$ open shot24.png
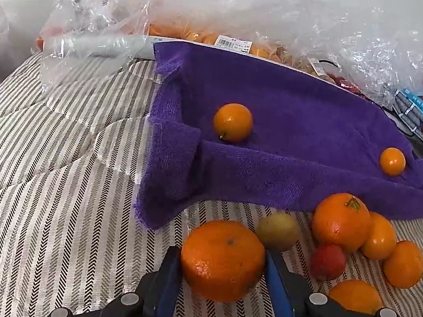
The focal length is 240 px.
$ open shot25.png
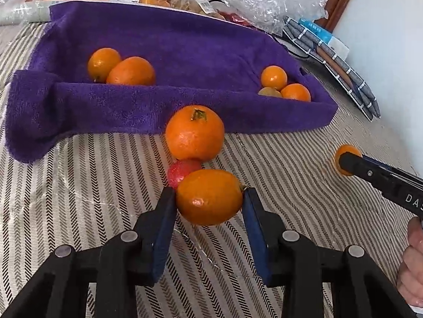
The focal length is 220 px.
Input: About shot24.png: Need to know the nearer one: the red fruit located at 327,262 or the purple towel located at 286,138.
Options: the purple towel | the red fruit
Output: the red fruit
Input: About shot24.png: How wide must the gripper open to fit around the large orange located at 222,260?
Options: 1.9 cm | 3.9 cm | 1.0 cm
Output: 3.9 cm
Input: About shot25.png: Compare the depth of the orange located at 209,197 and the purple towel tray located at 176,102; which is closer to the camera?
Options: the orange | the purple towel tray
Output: the orange
